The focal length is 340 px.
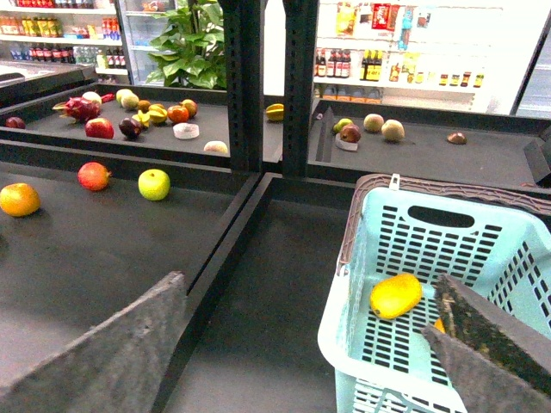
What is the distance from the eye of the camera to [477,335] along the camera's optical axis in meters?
0.078

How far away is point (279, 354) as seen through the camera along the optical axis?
1.759ft

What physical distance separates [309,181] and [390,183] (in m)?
0.491

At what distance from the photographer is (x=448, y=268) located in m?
0.626

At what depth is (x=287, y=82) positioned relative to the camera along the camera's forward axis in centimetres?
80.8

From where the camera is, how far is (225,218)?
75.9 cm

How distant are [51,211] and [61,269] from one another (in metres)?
0.254

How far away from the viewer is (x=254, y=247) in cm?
76.0

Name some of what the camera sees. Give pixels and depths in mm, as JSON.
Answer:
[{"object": "mango", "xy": [396, 295], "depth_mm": 575}, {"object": "basket", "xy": [333, 321], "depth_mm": 361}]

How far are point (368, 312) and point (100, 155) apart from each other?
86.1cm

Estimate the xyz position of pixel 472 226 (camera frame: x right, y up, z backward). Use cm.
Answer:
(33.3, -2.7, -57.7)

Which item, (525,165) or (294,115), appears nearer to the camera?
(294,115)

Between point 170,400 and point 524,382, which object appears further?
point 170,400

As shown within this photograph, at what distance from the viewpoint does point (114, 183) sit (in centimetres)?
100.1

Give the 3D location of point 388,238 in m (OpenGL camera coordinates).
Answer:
(0.209, -0.051, -0.634)

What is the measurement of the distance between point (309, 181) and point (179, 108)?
831mm

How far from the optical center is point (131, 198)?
931 millimetres
